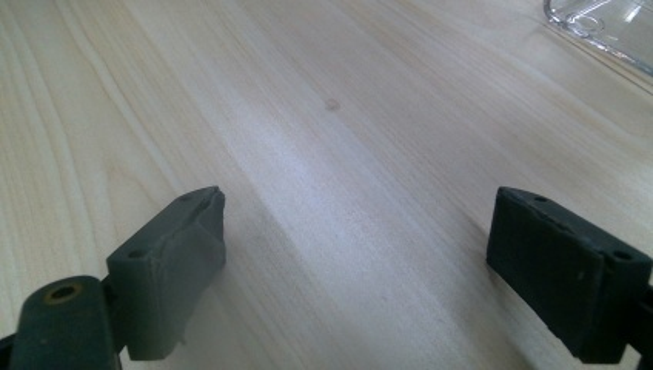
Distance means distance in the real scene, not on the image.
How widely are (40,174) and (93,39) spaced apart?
0.072 m

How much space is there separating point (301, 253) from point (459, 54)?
10.9cm

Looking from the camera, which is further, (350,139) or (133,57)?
(133,57)

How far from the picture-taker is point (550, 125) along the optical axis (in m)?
0.124

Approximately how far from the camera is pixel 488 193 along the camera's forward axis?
111 millimetres

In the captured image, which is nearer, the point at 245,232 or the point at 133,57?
the point at 245,232

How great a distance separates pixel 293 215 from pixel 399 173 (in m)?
0.039

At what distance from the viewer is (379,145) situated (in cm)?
12.0

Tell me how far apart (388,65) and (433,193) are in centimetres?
6.1

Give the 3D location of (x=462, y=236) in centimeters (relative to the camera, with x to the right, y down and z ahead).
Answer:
(4.2, 1.6, 10.3)

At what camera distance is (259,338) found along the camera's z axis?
3.54 inches

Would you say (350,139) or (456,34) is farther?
(456,34)

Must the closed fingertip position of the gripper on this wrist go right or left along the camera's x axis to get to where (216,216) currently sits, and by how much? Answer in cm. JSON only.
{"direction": "left", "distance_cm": 3.6}

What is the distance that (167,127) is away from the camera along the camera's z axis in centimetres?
12.5

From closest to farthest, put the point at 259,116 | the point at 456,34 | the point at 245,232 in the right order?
the point at 245,232, the point at 259,116, the point at 456,34

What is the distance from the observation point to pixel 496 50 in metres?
0.144

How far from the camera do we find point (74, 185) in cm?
11.4

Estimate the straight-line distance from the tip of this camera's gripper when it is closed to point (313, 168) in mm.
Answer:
18

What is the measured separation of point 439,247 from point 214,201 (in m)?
0.067

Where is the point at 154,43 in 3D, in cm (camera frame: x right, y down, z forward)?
(-7.7, -6.3, 14.9)

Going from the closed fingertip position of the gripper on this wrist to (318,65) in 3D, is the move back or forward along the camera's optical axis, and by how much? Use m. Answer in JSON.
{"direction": "forward", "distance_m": 0.028}

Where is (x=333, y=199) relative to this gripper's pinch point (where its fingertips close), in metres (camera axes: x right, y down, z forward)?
(-0.006, -0.002, -0.002)

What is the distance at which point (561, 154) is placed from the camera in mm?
118

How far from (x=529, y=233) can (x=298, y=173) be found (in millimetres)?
70

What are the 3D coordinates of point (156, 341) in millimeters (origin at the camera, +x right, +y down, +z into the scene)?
(-28, 26, 54)

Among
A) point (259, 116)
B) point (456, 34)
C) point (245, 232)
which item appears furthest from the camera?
point (456, 34)

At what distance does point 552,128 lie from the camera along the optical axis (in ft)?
0.404
